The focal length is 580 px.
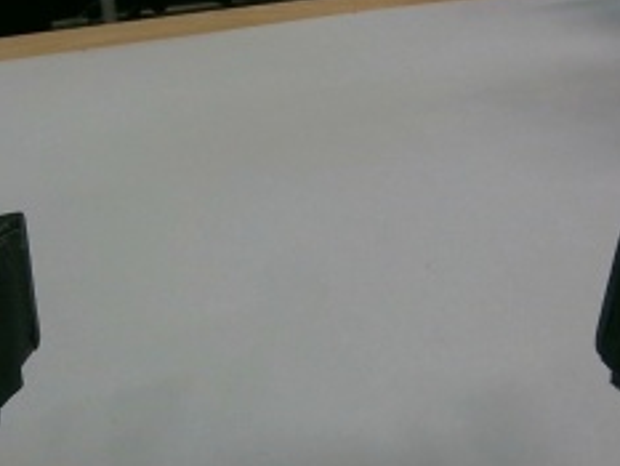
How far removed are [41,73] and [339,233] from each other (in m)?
0.22

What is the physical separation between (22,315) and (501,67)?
351 mm

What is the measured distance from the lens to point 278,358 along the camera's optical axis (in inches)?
7.36

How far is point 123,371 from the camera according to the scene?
0.18m

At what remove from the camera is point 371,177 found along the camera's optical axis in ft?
0.88

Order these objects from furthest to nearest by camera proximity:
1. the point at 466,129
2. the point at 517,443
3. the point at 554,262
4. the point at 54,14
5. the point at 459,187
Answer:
the point at 54,14, the point at 466,129, the point at 459,187, the point at 554,262, the point at 517,443

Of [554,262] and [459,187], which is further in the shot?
[459,187]

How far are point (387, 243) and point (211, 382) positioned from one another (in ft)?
0.30

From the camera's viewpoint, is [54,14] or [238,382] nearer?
[238,382]

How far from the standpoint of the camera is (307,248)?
22.9cm

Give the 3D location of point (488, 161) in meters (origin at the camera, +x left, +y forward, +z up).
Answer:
(-0.085, 0.285, 0.035)

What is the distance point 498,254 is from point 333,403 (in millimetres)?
97

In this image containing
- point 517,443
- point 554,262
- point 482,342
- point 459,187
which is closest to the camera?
point 517,443

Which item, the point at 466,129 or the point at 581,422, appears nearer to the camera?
the point at 581,422

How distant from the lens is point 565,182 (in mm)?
275

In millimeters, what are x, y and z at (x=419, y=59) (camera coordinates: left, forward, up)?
(-69, 373, 111)

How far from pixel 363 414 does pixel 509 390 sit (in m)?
0.05

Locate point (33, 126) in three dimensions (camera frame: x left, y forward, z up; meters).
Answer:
(0.144, 0.287, 0.055)

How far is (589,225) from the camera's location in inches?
9.88

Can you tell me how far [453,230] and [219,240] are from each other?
3.77 inches

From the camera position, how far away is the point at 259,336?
193 millimetres

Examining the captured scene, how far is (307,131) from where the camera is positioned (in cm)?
29.8

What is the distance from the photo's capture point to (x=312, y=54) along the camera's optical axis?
1.226ft
